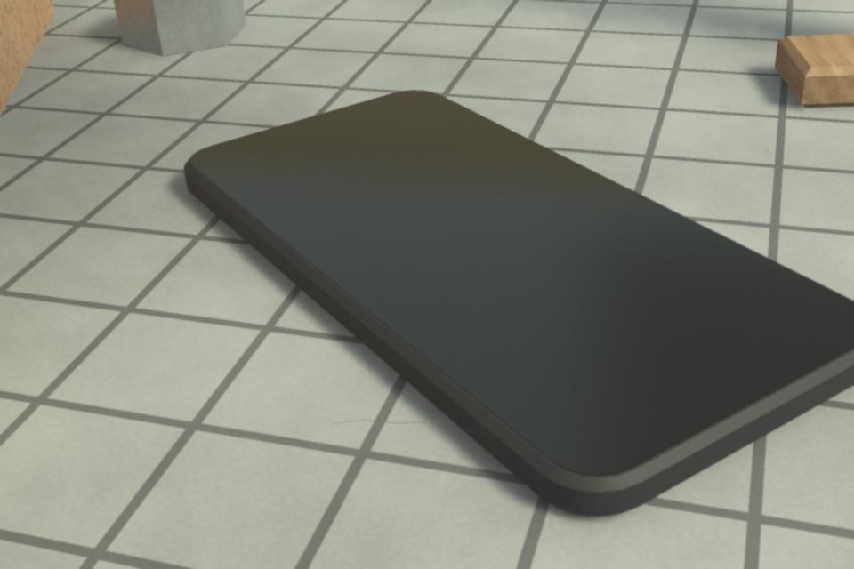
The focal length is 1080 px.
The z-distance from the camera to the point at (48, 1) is 409 mm.
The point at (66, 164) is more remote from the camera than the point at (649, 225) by 63 mm.
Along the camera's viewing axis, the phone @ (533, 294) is 211 mm out.
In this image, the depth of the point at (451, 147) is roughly 272 mm.
